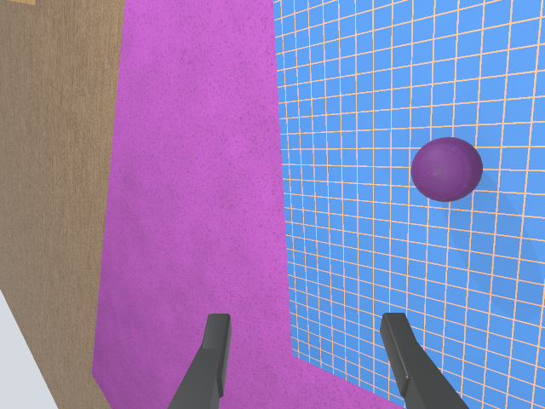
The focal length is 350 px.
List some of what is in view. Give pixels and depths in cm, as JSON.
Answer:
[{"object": "ball", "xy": [446, 169], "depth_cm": 20.1}]

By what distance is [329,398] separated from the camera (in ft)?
1.149

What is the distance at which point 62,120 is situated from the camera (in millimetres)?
2239

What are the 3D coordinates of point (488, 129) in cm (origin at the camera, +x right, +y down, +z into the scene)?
(13.2, -4.6, 21.7)

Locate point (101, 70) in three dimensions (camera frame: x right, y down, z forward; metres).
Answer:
(-0.854, -0.671, 1.773)

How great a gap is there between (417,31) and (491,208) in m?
0.124

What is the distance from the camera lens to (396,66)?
9.68 inches

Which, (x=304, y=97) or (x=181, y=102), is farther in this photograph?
(x=181, y=102)

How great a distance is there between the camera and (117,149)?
0.544 meters

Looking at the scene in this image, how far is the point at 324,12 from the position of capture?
0.273m

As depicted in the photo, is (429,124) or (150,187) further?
(150,187)

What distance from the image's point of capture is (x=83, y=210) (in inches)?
90.91

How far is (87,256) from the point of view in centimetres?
242.0

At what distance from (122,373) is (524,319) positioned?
0.730 m

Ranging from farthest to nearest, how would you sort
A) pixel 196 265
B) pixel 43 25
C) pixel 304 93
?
pixel 43 25 > pixel 196 265 > pixel 304 93

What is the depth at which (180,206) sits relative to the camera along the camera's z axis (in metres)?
0.460

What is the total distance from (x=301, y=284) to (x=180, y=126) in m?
0.235

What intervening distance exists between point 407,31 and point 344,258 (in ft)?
0.584
